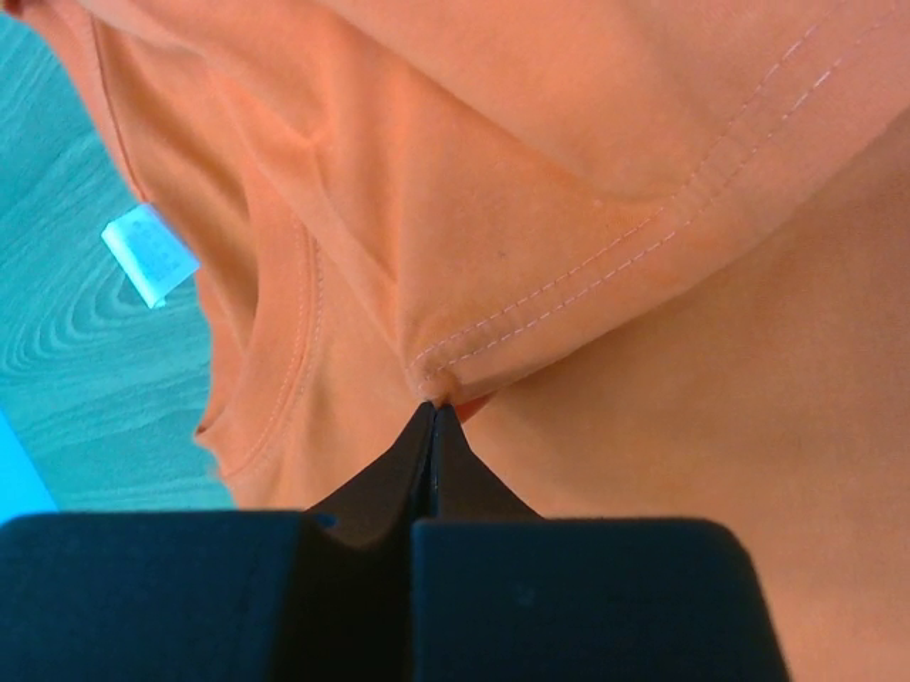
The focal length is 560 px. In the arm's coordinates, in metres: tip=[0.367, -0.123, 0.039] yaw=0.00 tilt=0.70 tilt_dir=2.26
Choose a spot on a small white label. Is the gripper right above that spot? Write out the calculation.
Small white label: at (157, 262)
Spot straight below the gripper: (470, 382)
Gap right in the picture ≈ -0.095 m
Gap up in the picture ≈ 0.032 m
Picture right, in the arm's axes = (cos(yaw), sin(yaw)) = (cos(0.00), sin(0.00)) = (1.000, 0.000)
Picture up, in the arm's axes = (-sin(yaw), cos(yaw)) = (0.000, 1.000)
Move = gap right × picture right + gap up × picture up = -0.095 × (1.000, 0.000) + 0.032 × (0.000, 1.000) = (-0.095, 0.032) m
New position = tip + move = (0.367, -0.123) + (-0.095, 0.032) = (0.272, -0.091) m
Distance to move = √((-0.095)² + 0.032²) = 0.100 m
Lined up (within 0.02 m)? 0.100 ≥ 0.02, so no
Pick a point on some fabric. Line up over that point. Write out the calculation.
Fabric: at (607, 223)
Spot straight below the gripper: (470, 382)
Gap right in the picture ≈ 0.038 m
Gap up in the picture ≈ 0.049 m
Picture right, in the arm's axes = (cos(yaw), sin(yaw)) = (cos(0.00), sin(0.00)) = (1.000, 0.000)
Picture up, in the arm's axes = (-sin(yaw), cos(yaw)) = (0.000, 1.000)
Move = gap right × picture right + gap up × picture up = 0.038 × (1.000, 0.000) + 0.049 × (0.000, 1.000) = (0.038, 0.049) m
New position = tip + move = (0.367, -0.123) + (0.038, 0.049) = (0.405, -0.074) m
Distance to move = √(0.038² + 0.049²) = 0.062 m
Lined up already (within 0.02 m)? 0.062 ≥ 0.02, so no
